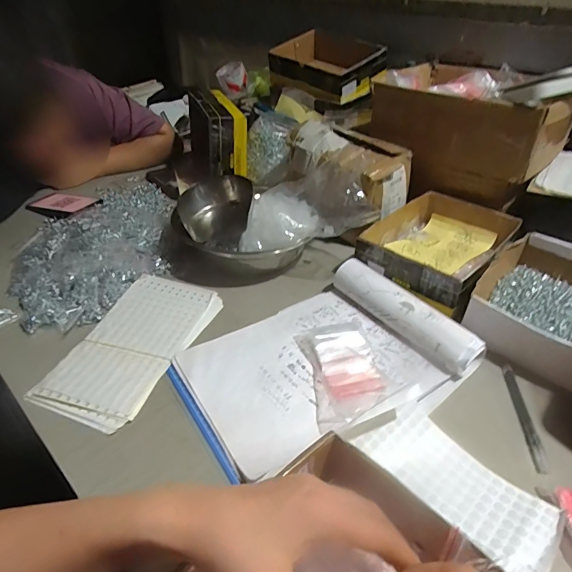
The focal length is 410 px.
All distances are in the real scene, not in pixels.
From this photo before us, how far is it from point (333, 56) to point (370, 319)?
2.794 ft

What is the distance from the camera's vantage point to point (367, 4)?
0.988 m

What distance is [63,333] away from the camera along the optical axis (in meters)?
0.566

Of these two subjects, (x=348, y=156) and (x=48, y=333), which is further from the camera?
(x=348, y=156)

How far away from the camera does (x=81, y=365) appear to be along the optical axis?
0.504 meters

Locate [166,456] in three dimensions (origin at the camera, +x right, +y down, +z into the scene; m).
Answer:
(-0.121, 0.173, 0.418)

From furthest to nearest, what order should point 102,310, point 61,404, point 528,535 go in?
point 102,310 > point 61,404 > point 528,535

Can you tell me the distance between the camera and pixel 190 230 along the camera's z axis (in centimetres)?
74.1

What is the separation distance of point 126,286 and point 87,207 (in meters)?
0.278

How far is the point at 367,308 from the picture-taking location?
58.1cm

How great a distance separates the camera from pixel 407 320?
53.6cm

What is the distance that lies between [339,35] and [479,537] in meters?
1.118

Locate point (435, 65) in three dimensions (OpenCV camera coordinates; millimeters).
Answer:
(347, -513, 960)

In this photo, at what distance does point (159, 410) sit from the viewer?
0.459m

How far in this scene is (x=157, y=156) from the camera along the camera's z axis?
1055 mm

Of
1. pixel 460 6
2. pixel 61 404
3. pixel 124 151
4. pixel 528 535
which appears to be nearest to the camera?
pixel 528 535

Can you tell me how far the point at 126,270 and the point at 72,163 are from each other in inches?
17.70

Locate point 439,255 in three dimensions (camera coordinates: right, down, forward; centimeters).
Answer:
(25.6, -5.1, 68.8)

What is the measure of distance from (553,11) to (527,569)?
933 mm

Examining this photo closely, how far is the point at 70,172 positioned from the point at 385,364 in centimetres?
83.5

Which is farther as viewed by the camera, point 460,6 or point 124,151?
point 124,151

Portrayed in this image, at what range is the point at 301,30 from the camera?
3.539 ft

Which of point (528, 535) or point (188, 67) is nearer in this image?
point (528, 535)
